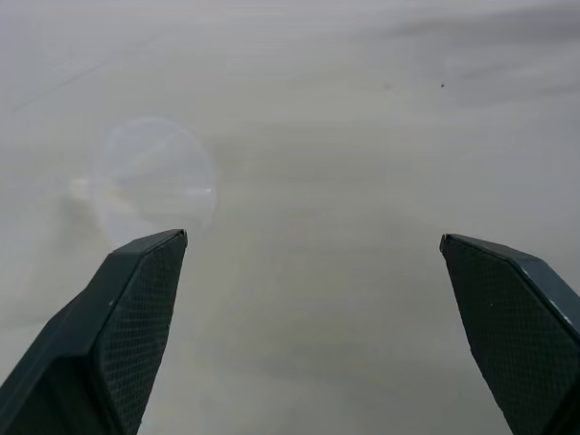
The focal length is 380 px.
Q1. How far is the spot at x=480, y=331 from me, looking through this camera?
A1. About 8.2 cm

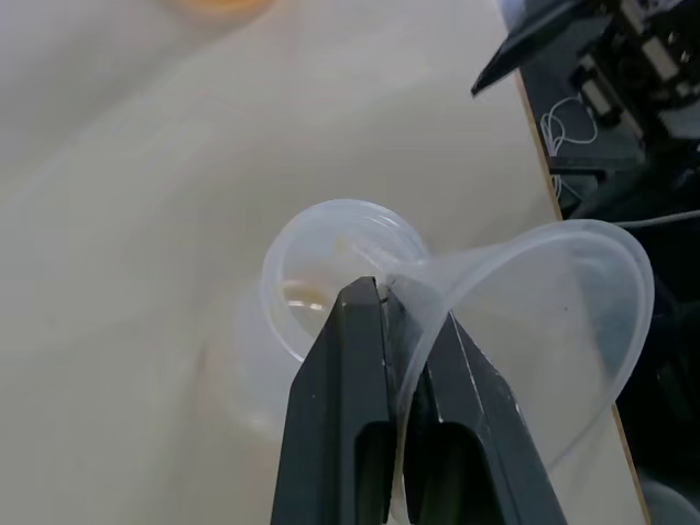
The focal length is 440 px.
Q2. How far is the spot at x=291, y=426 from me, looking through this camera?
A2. About 6.1 cm

